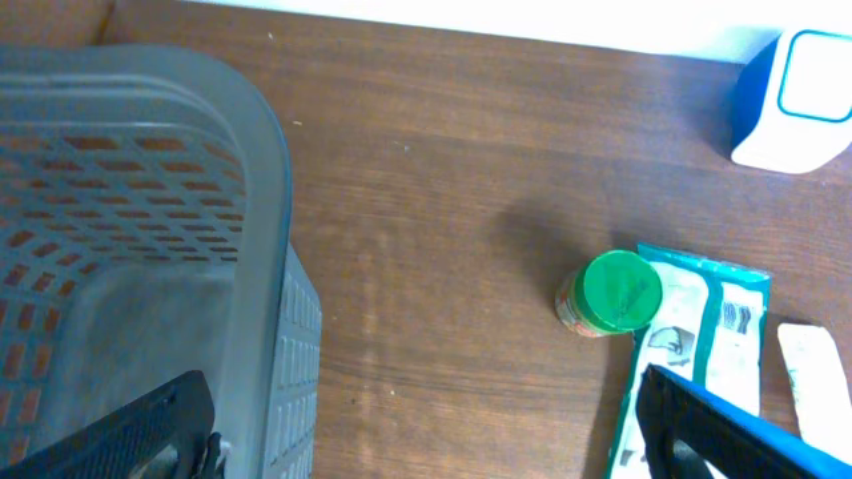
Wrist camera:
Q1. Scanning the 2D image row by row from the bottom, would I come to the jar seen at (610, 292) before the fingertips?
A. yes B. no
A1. B

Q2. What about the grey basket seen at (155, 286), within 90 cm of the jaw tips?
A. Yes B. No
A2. A

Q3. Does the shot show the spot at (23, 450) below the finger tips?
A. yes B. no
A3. A

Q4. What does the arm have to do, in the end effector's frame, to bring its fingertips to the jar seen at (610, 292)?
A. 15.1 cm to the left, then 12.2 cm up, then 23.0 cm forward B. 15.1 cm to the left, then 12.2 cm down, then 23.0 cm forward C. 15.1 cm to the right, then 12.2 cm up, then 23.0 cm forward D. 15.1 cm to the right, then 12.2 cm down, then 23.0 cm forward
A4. D

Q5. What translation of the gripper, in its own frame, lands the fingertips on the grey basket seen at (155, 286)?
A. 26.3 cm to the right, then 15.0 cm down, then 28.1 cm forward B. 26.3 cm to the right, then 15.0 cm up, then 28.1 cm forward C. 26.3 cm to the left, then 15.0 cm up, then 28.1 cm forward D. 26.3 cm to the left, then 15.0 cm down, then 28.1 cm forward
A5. D

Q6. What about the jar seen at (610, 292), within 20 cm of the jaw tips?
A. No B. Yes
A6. A

